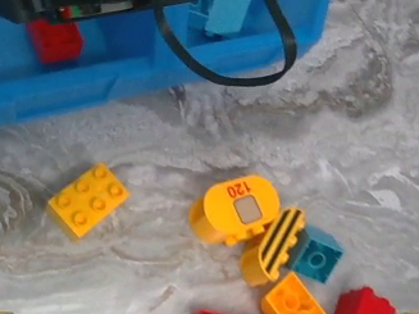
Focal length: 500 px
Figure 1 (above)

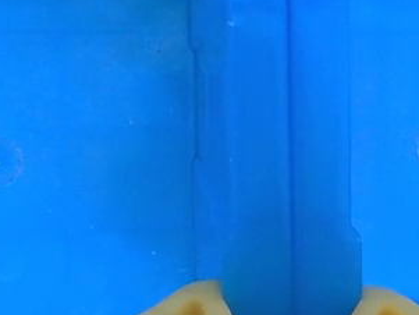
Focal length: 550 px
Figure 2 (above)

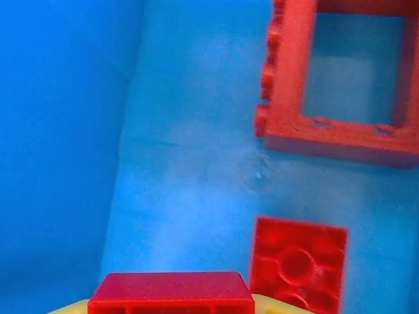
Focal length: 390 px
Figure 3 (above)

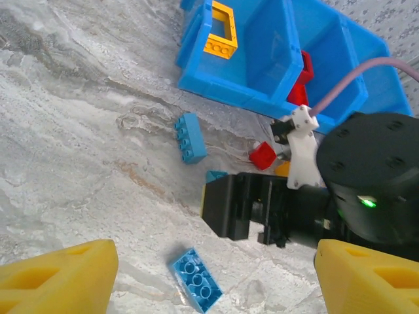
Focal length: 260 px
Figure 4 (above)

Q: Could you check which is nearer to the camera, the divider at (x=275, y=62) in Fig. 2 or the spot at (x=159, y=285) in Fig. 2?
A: divider at (x=275, y=62) in Fig. 2
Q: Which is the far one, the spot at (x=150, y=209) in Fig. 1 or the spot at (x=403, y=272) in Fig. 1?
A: spot at (x=403, y=272) in Fig. 1
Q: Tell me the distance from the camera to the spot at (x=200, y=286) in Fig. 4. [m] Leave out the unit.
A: 0.285
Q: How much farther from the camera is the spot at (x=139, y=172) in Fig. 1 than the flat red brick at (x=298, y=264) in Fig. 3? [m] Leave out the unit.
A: 0.241
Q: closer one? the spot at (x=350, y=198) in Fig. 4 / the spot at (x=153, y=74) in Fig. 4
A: spot at (x=350, y=198) in Fig. 4
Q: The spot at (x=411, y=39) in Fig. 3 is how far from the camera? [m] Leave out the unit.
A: 0.151
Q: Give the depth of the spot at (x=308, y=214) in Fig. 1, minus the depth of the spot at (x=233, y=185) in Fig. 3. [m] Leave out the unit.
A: 0.257
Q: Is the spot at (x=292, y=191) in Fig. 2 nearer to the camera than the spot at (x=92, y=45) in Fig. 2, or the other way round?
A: spot at (x=292, y=191) in Fig. 2
